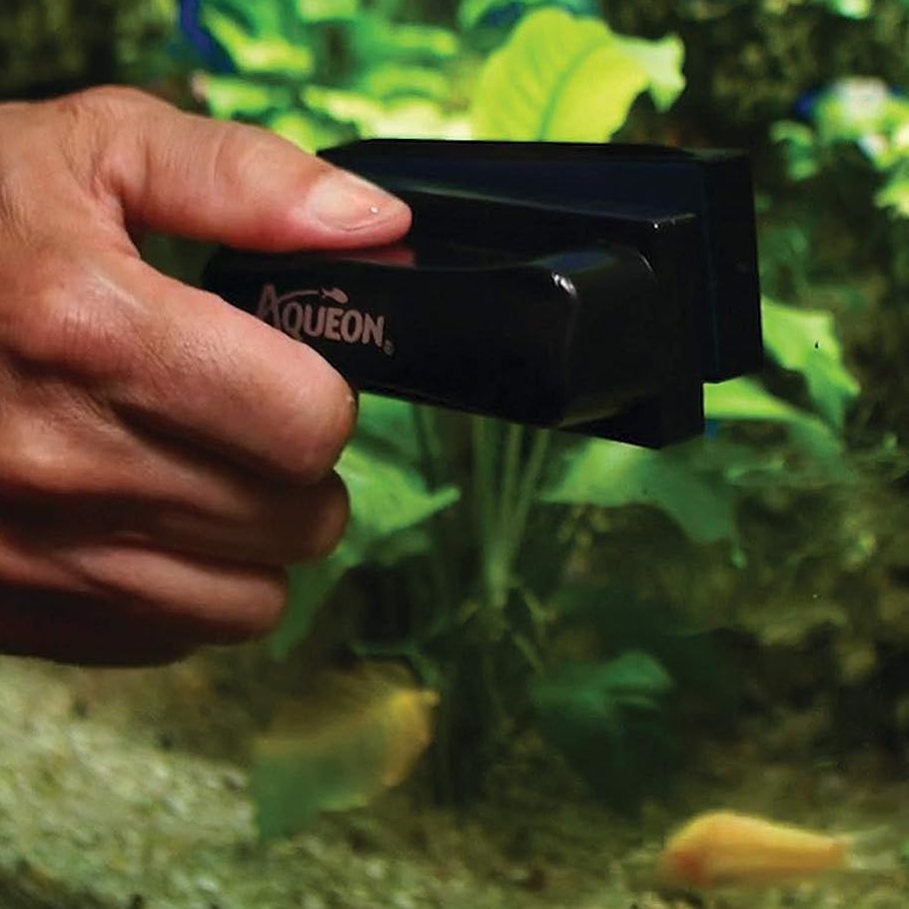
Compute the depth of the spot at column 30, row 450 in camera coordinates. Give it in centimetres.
43.5cm

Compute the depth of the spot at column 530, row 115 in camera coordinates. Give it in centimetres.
53.4cm

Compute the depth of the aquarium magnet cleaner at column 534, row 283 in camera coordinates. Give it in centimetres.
38.1cm

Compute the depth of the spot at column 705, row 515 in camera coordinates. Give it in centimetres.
54.4cm

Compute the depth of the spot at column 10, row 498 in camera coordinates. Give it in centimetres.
44.6cm

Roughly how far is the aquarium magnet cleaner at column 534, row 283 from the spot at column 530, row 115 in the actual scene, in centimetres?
15.9cm

